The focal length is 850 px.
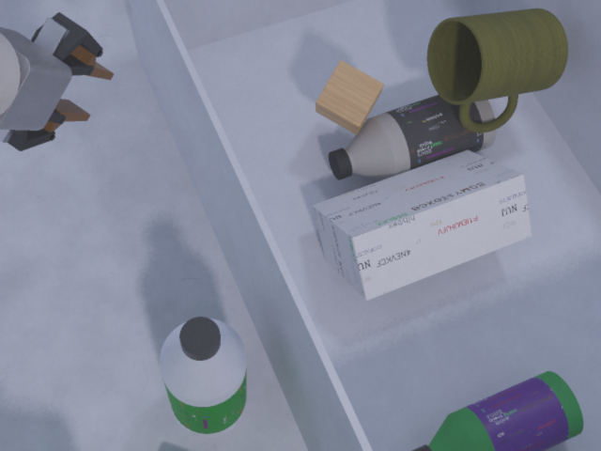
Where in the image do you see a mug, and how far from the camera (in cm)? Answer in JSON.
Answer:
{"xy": [507, 59], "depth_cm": 77.7}

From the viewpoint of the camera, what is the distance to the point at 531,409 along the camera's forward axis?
0.724m

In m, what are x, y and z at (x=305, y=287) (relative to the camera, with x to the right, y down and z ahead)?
(0.005, 0.060, 0.830)

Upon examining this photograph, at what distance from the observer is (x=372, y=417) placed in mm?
774

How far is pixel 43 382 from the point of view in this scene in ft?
2.543

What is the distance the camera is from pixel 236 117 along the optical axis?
0.917 metres

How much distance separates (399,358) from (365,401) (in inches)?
2.12

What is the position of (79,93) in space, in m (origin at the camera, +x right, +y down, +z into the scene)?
(-0.241, -0.144, 0.924)

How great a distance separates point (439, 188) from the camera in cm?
78.6

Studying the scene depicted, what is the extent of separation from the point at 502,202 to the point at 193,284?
0.305 m

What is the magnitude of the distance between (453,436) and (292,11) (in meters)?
0.515

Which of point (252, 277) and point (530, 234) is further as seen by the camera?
point (530, 234)

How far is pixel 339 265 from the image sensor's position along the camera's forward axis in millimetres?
800

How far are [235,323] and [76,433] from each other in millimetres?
174

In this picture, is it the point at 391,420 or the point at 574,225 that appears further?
the point at 574,225

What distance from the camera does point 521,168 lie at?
0.908 m

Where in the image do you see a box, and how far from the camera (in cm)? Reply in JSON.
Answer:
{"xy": [423, 222], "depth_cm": 75.0}

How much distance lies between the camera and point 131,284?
0.825 m

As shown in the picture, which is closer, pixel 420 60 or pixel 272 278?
pixel 272 278
